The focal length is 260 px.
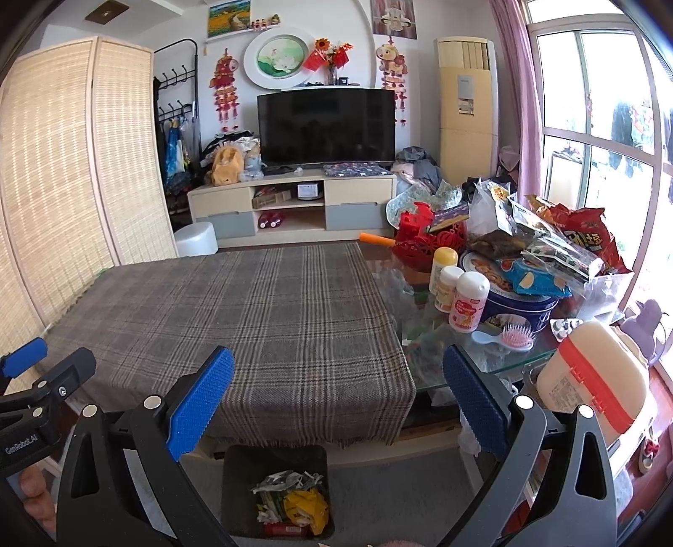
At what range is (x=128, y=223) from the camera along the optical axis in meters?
0.932

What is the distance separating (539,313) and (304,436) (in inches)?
19.36

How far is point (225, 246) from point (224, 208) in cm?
28.8

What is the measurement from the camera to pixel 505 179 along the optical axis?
5.066ft

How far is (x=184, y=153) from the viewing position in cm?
177.2

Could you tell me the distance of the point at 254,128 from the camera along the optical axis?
6.087ft

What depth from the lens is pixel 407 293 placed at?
1.850ft

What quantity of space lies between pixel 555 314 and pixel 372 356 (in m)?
0.436

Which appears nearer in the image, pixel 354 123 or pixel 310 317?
pixel 310 317

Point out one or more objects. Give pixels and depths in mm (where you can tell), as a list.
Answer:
- yellow wrapper (307, 505)
- cream container (589, 375)
- red basket (425, 236): 583 mm
- dark square bin (236, 480): 338 mm
- pink hairbrush (511, 337): 381 mm
- blue tin (517, 307): 394 mm

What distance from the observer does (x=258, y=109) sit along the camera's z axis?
1658 mm

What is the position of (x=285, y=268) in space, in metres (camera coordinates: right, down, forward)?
(-0.131, -0.024, 0.669)

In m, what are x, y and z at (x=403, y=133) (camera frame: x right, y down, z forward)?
(0.575, -1.229, 1.921)

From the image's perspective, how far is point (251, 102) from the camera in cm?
173.7

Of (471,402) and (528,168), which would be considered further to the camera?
(528,168)

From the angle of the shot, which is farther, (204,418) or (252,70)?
(252,70)

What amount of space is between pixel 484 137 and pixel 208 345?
2010mm

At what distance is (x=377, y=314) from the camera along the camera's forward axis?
0.490 m
